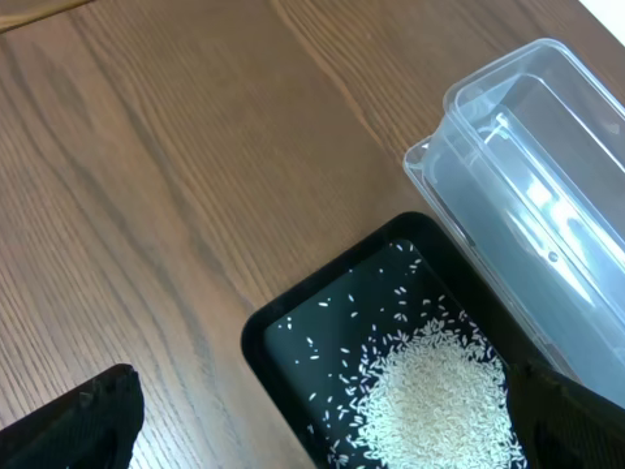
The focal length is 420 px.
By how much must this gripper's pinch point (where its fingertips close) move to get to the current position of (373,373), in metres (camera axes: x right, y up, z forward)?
(0.047, -0.078, 0.244)

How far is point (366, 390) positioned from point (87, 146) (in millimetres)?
321

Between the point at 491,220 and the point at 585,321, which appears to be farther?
the point at 491,220

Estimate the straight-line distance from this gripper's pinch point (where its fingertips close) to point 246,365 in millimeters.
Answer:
253

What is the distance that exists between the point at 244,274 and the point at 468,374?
20.4 centimetres

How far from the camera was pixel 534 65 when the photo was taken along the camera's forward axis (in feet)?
1.179

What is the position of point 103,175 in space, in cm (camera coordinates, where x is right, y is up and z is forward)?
(-18.4, 5.2, 37.4)

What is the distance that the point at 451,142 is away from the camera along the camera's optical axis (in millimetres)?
340

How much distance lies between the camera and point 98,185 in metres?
0.371

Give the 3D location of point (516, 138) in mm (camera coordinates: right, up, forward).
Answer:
(211, 99, 431)

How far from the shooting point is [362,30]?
465 mm

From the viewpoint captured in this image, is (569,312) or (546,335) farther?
(546,335)

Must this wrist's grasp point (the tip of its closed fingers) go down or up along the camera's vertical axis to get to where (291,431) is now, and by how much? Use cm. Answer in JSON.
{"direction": "down", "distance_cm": 11.6}

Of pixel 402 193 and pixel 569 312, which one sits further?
pixel 402 193

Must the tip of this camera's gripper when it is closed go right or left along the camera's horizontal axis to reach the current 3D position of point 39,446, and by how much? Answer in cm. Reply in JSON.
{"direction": "left", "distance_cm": 4.3}

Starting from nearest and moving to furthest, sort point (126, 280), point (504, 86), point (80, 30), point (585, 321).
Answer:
point (585, 321), point (126, 280), point (504, 86), point (80, 30)

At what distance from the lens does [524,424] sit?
0.083 meters

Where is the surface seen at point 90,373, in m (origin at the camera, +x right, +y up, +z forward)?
(-0.167, -0.105, 0.320)

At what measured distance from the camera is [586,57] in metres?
0.491

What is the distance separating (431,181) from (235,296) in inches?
8.28

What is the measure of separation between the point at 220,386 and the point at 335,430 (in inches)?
3.71

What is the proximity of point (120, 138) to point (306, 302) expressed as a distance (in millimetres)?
226

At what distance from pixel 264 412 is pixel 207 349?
65 millimetres

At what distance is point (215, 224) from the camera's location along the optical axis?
0.370 meters

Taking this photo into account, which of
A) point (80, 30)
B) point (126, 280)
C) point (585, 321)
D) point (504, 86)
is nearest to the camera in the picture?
point (585, 321)

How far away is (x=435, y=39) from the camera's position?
47.2cm

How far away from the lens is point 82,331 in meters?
0.329
